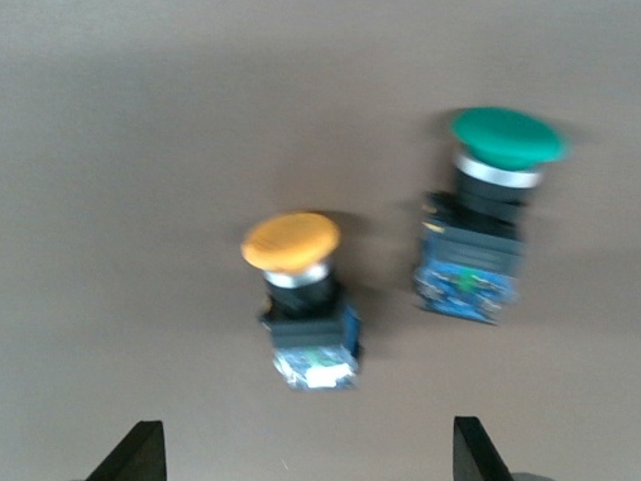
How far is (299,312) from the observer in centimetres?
20.7

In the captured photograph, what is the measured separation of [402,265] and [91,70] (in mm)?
152

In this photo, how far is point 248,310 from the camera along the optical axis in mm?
244

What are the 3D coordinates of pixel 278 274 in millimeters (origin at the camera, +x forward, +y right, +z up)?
(193, -16, -13)

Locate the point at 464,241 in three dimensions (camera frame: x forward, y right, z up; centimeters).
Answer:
(17.9, 5.3, 0.0)

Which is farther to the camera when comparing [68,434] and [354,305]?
[68,434]

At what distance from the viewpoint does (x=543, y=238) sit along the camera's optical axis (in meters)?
0.202

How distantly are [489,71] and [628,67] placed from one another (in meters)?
0.048

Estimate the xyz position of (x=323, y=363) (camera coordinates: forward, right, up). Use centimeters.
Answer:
(21.5, 0.1, -5.4)

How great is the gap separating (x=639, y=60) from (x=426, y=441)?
0.208m

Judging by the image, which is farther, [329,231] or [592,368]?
[592,368]

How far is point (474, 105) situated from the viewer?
0.182 metres

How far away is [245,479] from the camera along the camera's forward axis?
306mm

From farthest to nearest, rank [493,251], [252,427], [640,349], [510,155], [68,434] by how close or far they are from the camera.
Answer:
[68,434]
[252,427]
[640,349]
[493,251]
[510,155]

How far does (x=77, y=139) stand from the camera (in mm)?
214

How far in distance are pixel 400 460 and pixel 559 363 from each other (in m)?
0.108

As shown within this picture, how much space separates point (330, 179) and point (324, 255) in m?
0.033

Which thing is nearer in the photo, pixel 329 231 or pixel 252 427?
pixel 329 231

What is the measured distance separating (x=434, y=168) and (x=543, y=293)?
0.077m

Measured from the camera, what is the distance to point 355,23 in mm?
175

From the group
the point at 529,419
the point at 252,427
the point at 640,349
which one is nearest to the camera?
the point at 640,349

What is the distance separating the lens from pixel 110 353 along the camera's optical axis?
0.892 feet

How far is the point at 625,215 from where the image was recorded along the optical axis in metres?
0.191
